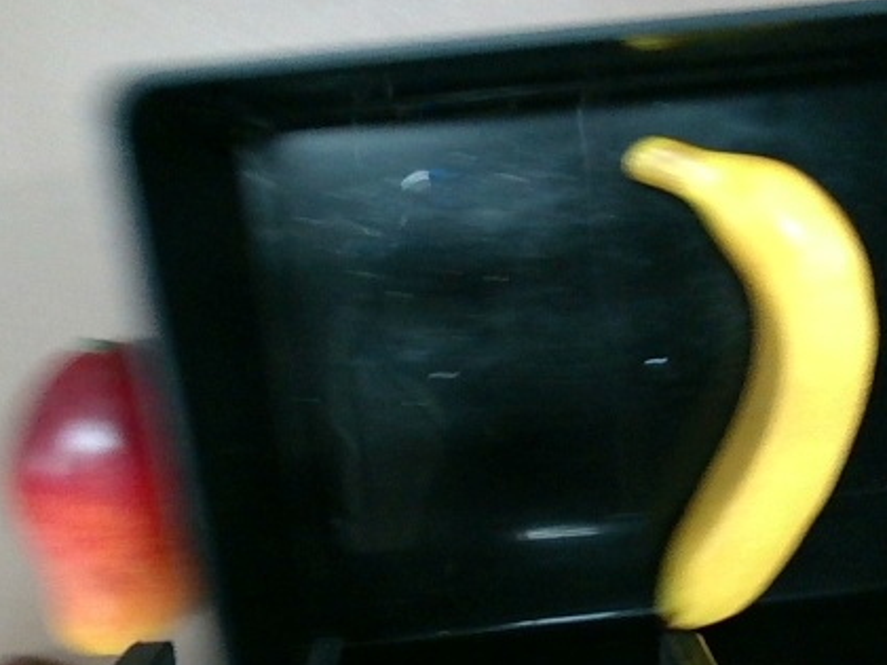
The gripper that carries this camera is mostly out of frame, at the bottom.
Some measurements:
The gripper tips — how far from the box near x=638, y=423? Reply in plain English. -> Distance is 18.9 cm.
which direction should the robot hand go, and how much, to face the banana near x=776, y=391 straight on
Reply in plain English. -> 12.0 cm to the right and 3.4 cm up, then it's aligned.
Give the along-axis distance from the fingertip plane to the apple near x=100, y=497. Reply in plain English. -> Around 11.1 cm to go.
